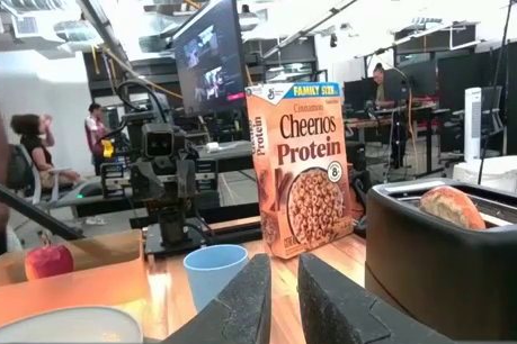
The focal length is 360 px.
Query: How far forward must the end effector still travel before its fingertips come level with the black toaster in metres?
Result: 0.140 meters
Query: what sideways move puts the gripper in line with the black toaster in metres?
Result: Right: 0.175 meters
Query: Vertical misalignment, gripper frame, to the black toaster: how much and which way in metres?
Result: Down: 0.096 meters
